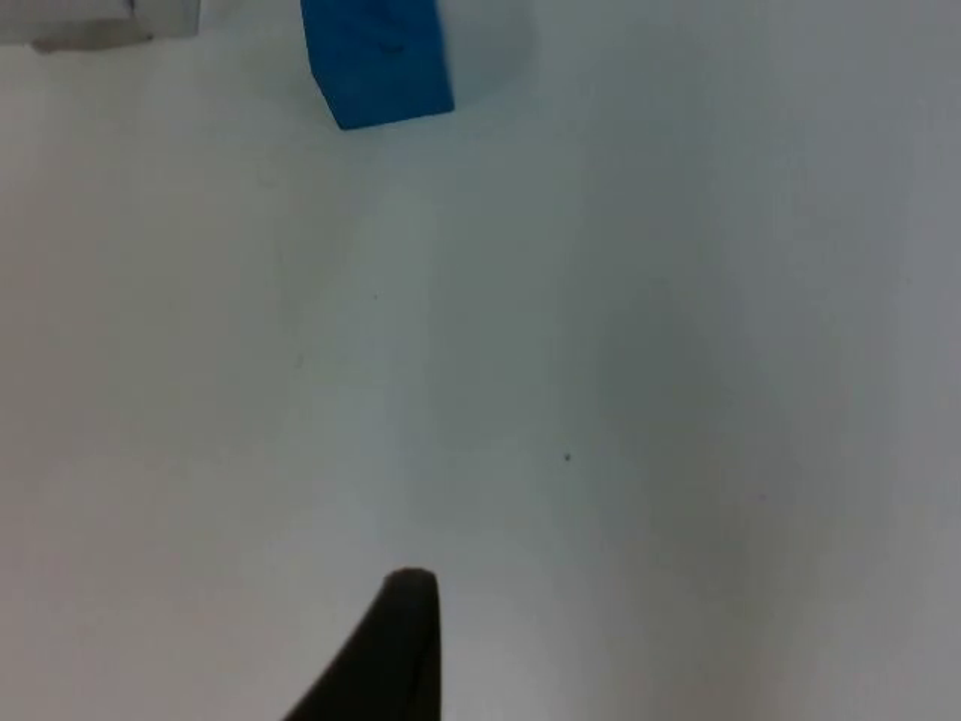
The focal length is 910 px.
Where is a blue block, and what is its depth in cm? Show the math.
Position in the image: (376, 51)
Edges: (312, 67), (444, 45)
Span in pixels = sqrt((444 - 312)^2 + (67 - 45)^2) = 134 px
Physical span ≈ 5.0 cm
Distance = focal length * physical span / span in pixels = 910 * 5.0 / 134 = 34.0 cm
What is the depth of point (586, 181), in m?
0.37
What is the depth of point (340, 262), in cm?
37.5
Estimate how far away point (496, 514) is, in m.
0.35
